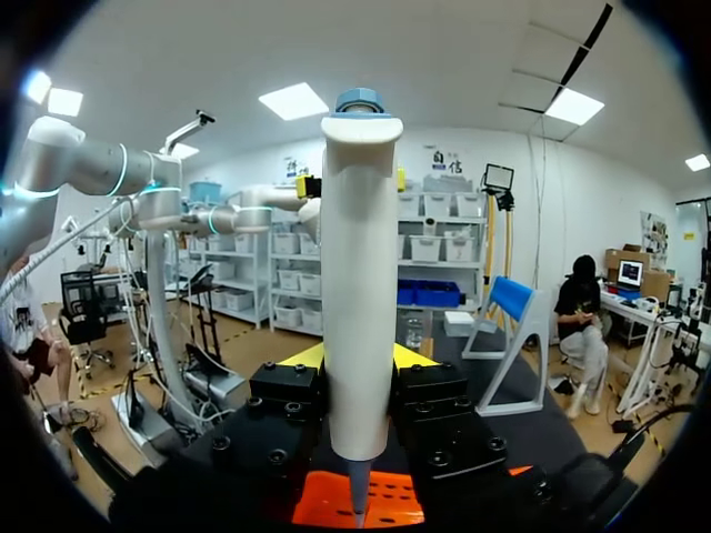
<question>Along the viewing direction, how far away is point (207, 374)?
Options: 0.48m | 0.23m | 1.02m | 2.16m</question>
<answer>1.02m</answer>
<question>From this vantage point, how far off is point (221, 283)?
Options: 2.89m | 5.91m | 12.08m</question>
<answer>2.89m</answer>
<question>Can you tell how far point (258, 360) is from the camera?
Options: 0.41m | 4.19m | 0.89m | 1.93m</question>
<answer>1.93m</answer>
